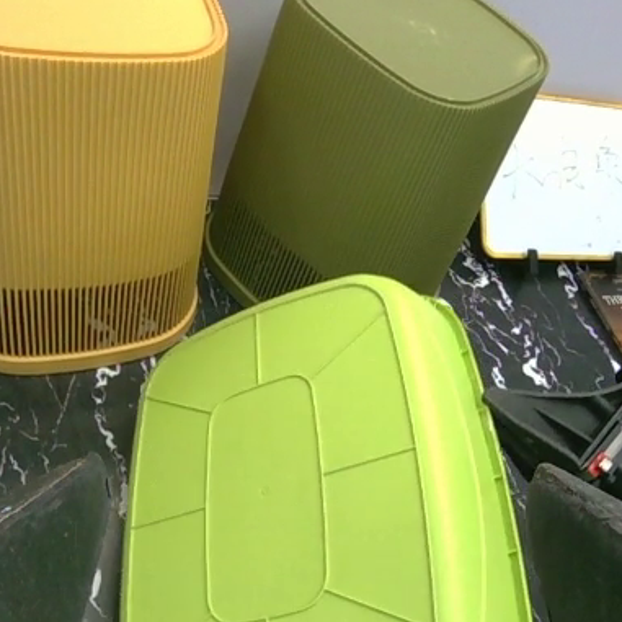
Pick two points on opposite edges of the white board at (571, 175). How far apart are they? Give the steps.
Real size ≈ 21.0 cm
Edges: (570, 259), (573, 100)
Size in the image = √((573 − 570)² + (259 − 100)²) = 159 px
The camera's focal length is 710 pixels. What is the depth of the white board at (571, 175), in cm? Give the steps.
Depth = focal length × real size ÷ size in the image = 710 × 21.0 ÷ 159 = 93.8 cm
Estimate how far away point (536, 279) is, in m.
0.922
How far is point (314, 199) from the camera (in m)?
0.622
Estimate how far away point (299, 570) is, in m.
0.408
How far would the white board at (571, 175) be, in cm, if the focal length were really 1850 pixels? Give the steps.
Depth = focal length × real size ÷ size in the image = 1850 × 21.0 ÷ 159 = 244.3 cm
